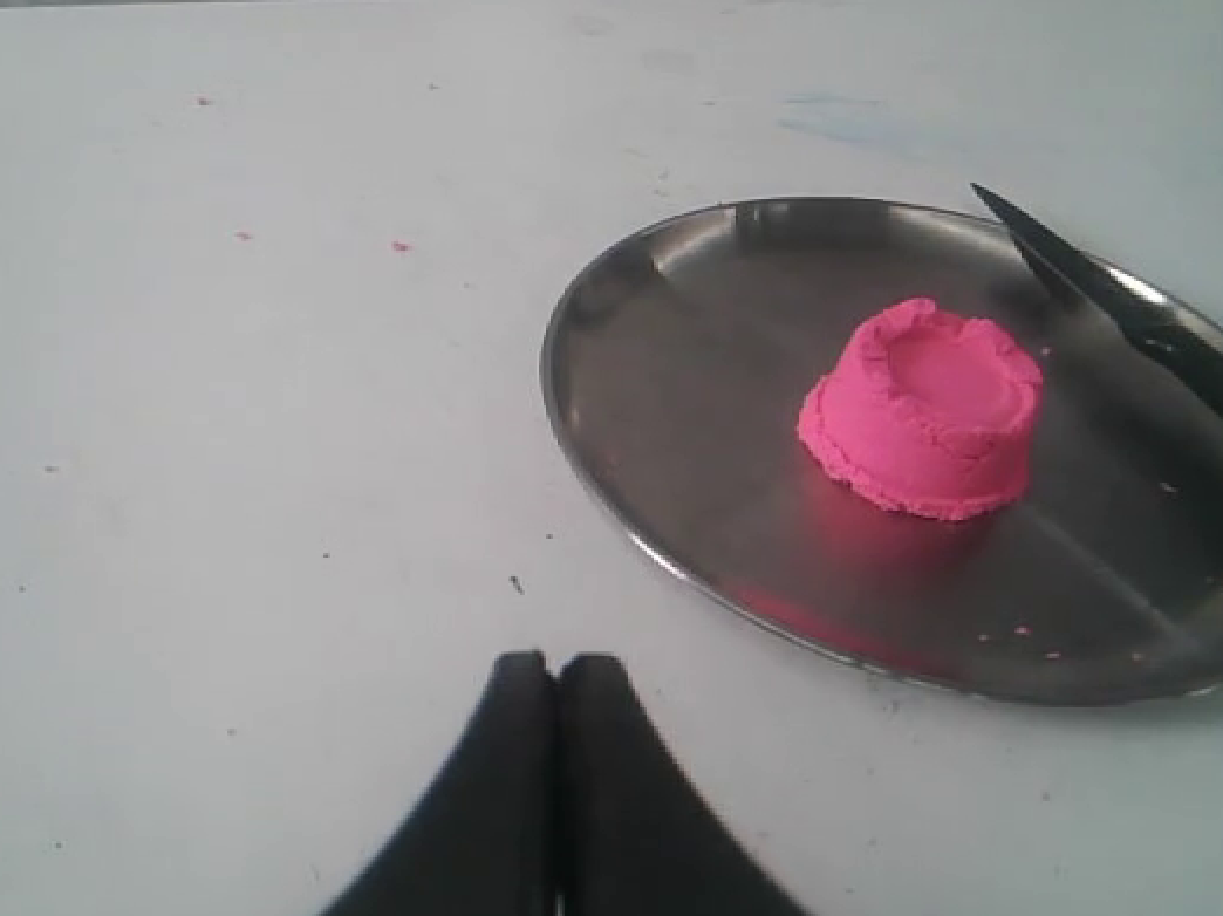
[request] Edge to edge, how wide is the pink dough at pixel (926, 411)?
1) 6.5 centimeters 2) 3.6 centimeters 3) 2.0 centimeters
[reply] 1)
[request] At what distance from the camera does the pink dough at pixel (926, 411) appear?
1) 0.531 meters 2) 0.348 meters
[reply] 2)
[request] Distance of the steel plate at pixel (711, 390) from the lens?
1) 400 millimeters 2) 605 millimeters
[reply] 1)
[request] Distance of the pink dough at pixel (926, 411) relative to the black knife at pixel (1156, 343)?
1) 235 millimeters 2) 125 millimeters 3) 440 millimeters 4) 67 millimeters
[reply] 2)
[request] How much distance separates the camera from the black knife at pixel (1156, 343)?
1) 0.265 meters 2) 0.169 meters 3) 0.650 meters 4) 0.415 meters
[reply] 4)
